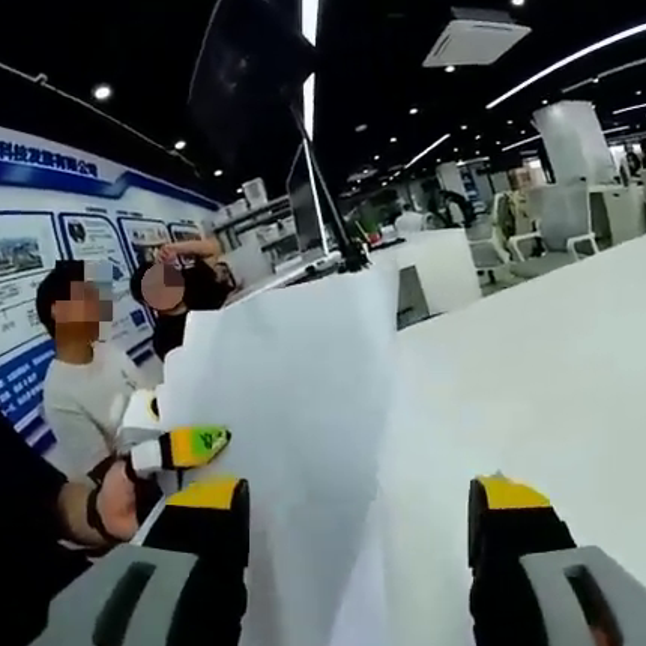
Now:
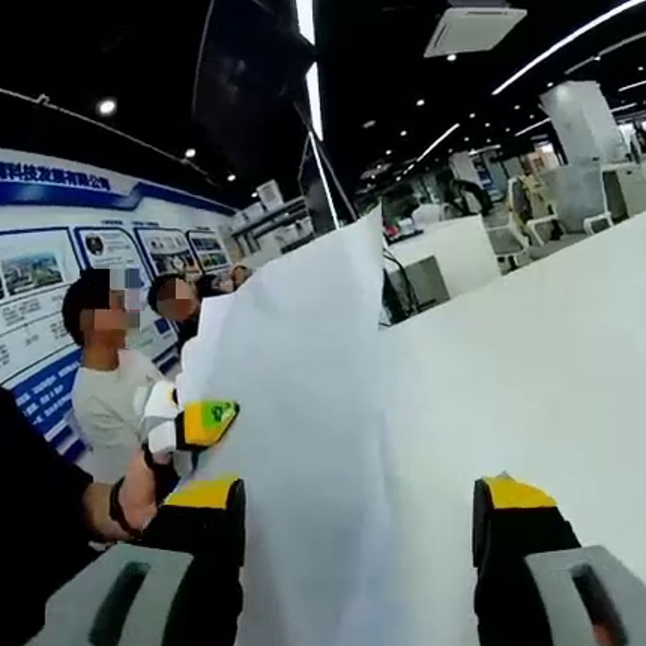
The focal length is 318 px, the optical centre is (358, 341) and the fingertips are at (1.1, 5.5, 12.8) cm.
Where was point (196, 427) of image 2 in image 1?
[184, 451]
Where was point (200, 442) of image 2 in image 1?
[189, 464]
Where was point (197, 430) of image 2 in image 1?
[185, 454]
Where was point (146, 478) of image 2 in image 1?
[126, 489]
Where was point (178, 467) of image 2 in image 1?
[161, 483]
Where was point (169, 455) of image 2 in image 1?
[153, 473]
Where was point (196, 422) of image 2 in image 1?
[184, 446]
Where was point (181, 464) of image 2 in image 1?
[165, 481]
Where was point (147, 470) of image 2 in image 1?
[128, 482]
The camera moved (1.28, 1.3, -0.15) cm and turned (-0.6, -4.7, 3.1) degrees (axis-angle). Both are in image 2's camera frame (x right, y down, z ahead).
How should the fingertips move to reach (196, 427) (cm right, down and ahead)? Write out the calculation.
In image 1: (184, 451)
Lens distortion: too large to triangulate
Estimated depth ≈ 18.6 cm
Right of the camera ≈ -10.8 cm
Down from the camera ≈ 5.7 cm
Offset = (right, down, depth) − fingertips = (-10.8, 5.7, 18.6) − (1.1, 5.5, 12.8) = (-11.9, 0.2, 5.8) cm
Between the fingers? no
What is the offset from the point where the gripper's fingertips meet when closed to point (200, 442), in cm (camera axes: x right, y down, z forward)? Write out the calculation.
In image 1: (189, 464)
Lens distortion: too large to triangulate
Estimated depth ≈ 18.7 cm
Right of the camera ≈ -10.6 cm
Down from the camera ≈ 6.8 cm
Offset = (right, down, depth) − fingertips = (-10.6, 6.8, 18.7) − (1.1, 5.5, 12.8) = (-11.7, 1.3, 5.9) cm
Between the fingers? no
